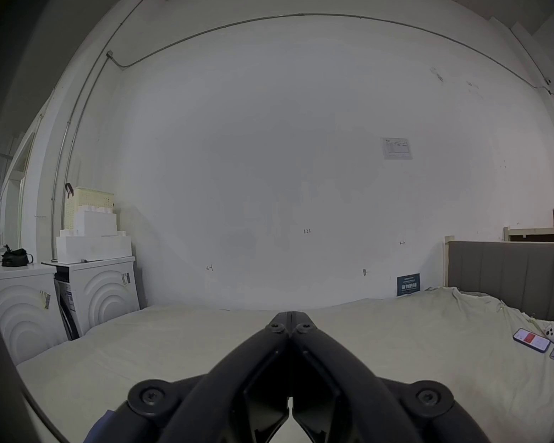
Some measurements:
Please determine how far apart the point at (203, 271) and the point at (289, 182) are.
A) 51 cm B) 81 cm
=> B
Tell me the distance from the camera to the point at (347, 354).
A) 11 cm B) 6 cm C) 19 cm
=> B
Which sits further from the lens, the point at (213, 339) or the point at (265, 195)?
A) the point at (213, 339) B) the point at (265, 195)
=> B
What's the camera's distance to the point at (335, 286)?
A) 115 cm B) 178 cm
=> A
What distance is the point at (203, 271) from the camera at?
A) 126 cm B) 237 cm C) 67 cm
=> A
